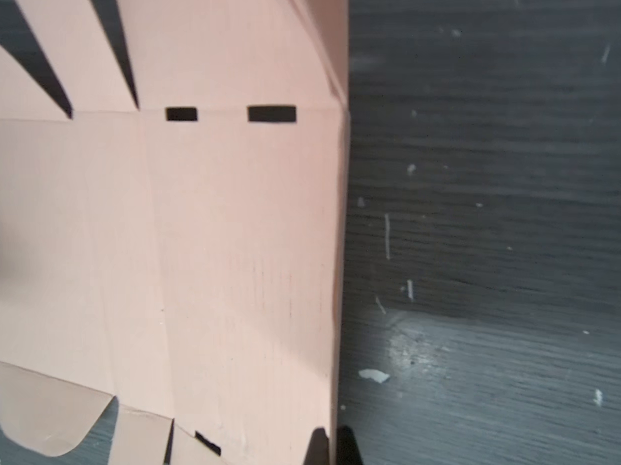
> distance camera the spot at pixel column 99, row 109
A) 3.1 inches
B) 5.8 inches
B) 5.8 inches
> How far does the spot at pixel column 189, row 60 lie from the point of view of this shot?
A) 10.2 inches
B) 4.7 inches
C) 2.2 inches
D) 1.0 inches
B) 4.7 inches
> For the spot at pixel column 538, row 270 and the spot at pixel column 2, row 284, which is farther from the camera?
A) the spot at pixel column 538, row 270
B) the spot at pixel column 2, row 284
B) the spot at pixel column 2, row 284
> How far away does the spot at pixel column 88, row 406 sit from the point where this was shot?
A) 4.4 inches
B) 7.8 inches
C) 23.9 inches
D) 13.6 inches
B) 7.8 inches
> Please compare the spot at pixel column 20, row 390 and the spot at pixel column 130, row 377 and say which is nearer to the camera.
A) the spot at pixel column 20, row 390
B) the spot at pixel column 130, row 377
B) the spot at pixel column 130, row 377
